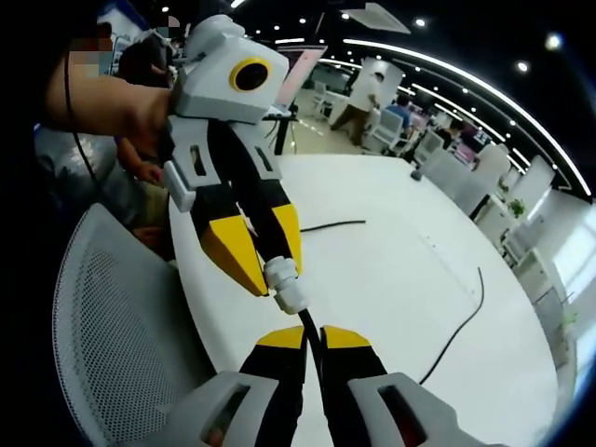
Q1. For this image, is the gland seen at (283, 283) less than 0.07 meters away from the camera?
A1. no

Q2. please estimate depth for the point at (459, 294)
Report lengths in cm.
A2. 38.9 centimeters

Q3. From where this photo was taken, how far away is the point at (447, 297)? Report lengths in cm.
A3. 37.4 centimeters

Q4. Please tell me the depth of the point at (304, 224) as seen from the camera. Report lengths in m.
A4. 0.417 meters

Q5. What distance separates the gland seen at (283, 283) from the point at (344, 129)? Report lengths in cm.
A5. 416.2 centimeters

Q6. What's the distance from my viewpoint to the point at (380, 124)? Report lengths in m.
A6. 2.456 meters

